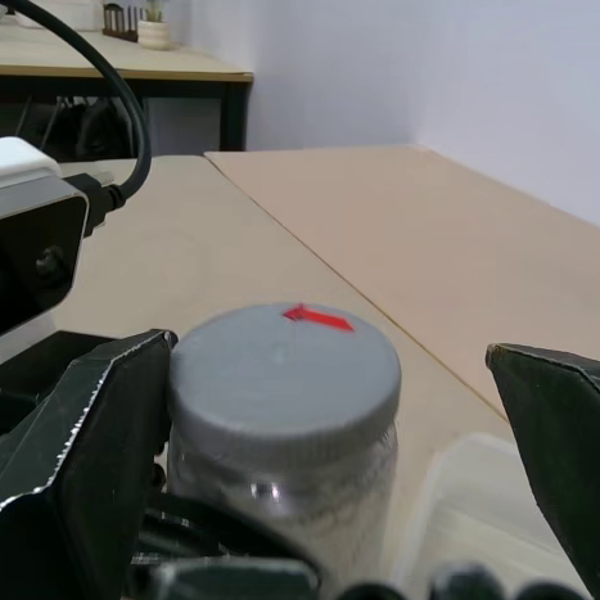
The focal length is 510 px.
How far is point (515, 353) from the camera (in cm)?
9.3
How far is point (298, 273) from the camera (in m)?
0.44
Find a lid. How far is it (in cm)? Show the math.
Location: (283, 365)
Edges: (174, 391), (400, 382)
Span in the image = √((400 - 174)² + (391 - 382)²) = 226 px
Real span ≈ 4.3 cm
Depth = focal length × real span / span in the image = 510 × 4.3 / 226 = 9.7 cm
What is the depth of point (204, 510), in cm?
9.9
